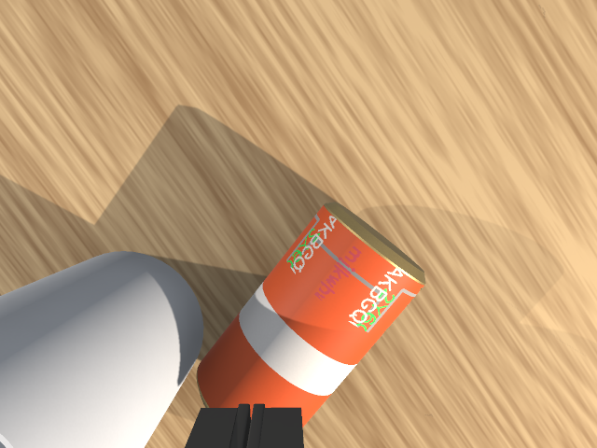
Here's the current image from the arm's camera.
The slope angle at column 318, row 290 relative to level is 22 deg.
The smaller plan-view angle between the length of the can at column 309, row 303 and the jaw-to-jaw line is 52 deg.
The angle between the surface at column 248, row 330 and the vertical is 39 deg.
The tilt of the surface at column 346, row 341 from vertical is 67 deg.
